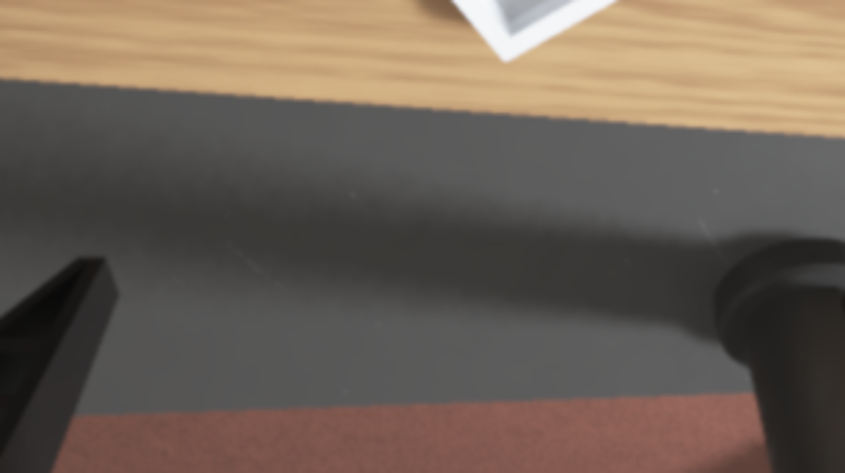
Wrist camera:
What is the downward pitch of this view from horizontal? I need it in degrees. 44
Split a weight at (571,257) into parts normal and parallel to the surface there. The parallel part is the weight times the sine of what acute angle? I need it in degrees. 0
